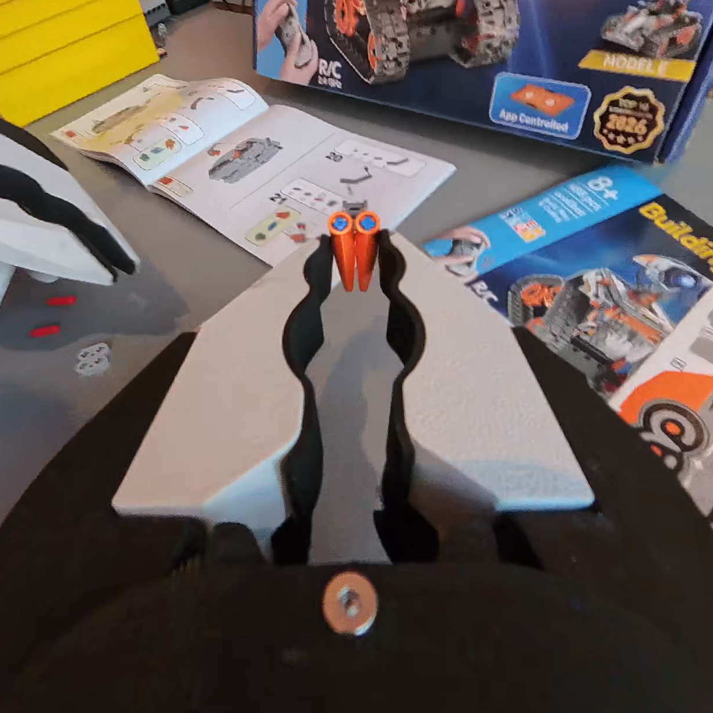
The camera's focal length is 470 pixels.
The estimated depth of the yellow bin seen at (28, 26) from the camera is 15.0 in.
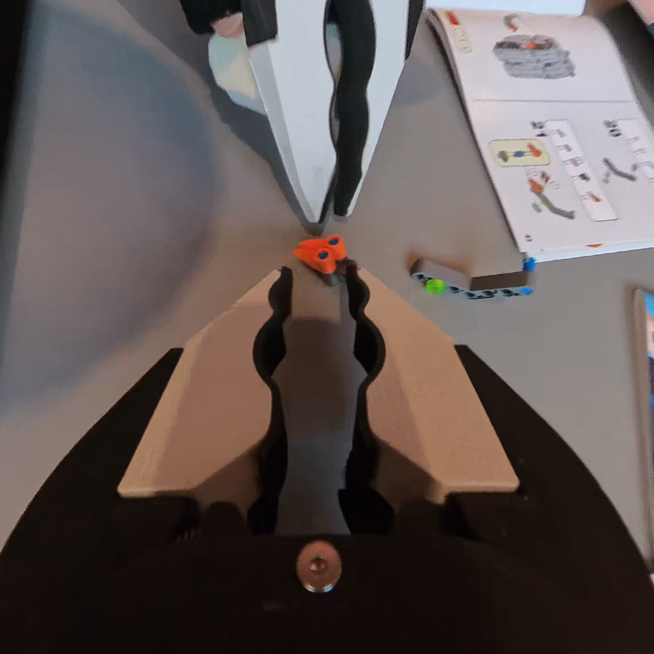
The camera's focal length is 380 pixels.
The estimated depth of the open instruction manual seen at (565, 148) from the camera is 8.4 in.
